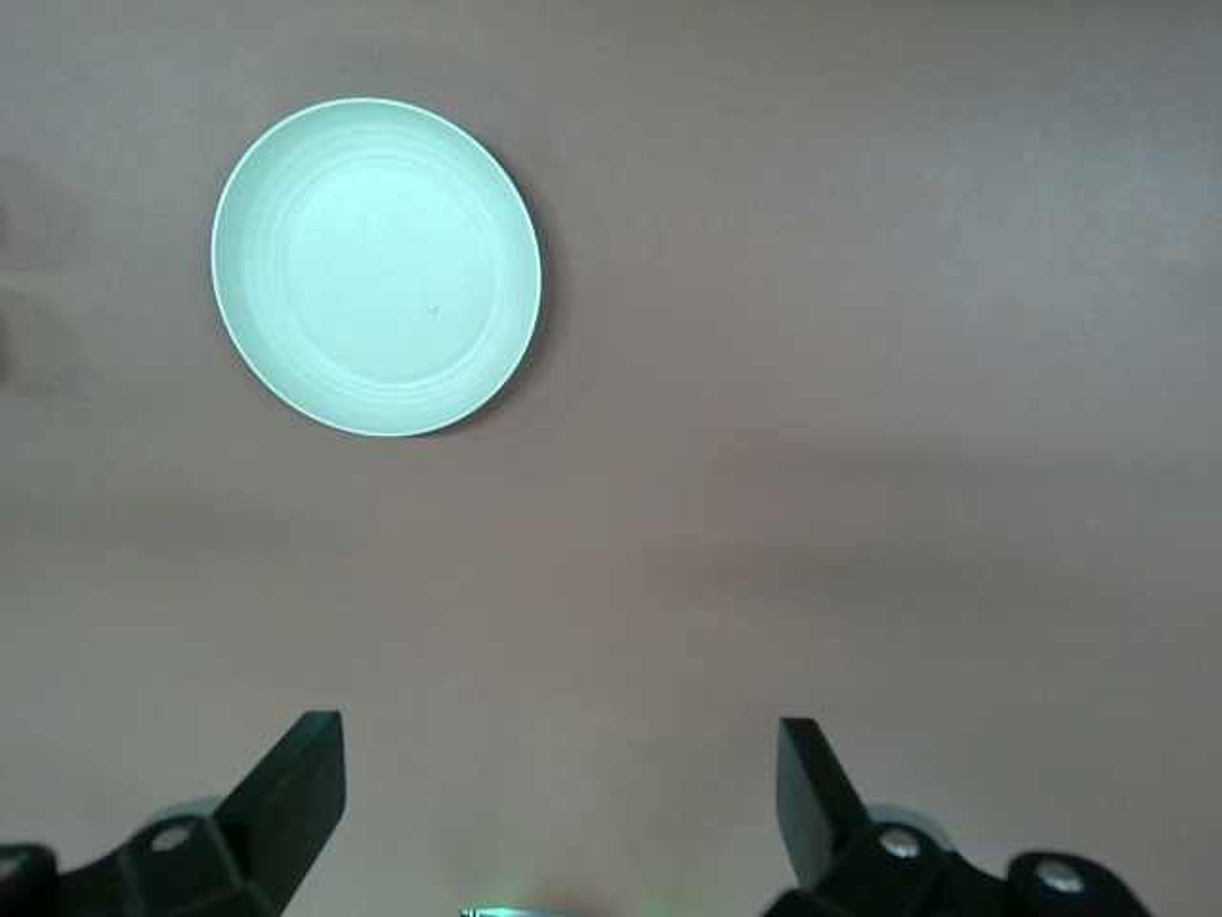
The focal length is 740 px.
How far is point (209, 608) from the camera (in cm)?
59.6
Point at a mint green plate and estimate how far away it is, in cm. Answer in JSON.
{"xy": [379, 276], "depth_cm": 52.7}
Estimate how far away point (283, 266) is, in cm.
52.2
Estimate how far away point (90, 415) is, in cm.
55.7
